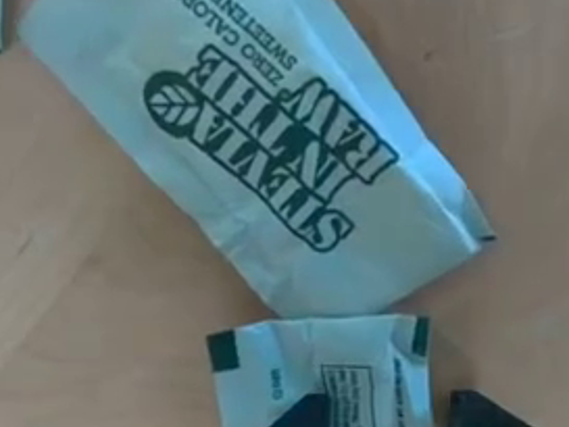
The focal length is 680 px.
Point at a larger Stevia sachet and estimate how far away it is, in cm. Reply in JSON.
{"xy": [261, 121], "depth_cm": 8.4}
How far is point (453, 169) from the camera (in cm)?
8.5
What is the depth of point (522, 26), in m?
0.08
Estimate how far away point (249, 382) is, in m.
0.10
